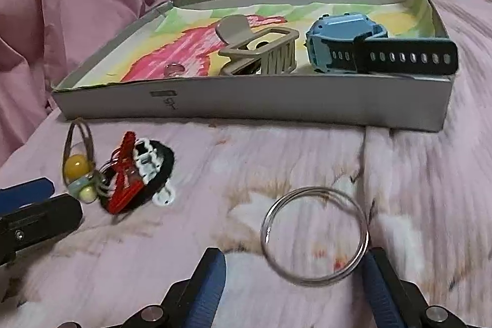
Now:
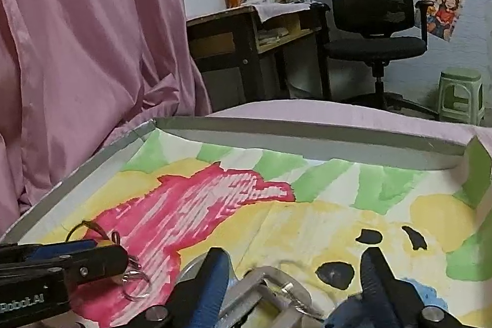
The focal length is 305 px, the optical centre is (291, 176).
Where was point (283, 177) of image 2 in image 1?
[277, 14]
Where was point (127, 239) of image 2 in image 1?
[165, 61]
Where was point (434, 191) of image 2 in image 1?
[388, 11]
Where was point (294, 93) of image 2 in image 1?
hidden
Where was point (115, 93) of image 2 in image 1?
[120, 12]
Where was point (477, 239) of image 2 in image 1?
[417, 27]
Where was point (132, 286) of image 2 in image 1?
[176, 75]
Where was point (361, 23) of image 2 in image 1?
out of view
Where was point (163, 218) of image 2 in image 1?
[192, 46]
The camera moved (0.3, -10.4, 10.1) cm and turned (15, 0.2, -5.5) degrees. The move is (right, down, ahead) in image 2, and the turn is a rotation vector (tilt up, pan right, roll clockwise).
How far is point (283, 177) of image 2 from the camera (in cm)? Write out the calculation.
Match in image 1: (277, 14)
Lens distortion: too large to triangulate
Estimated depth ≈ 26.7 cm
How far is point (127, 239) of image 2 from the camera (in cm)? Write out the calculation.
Match in image 1: (165, 61)
Lens distortion: too large to triangulate
Estimated depth ≈ 20.9 cm
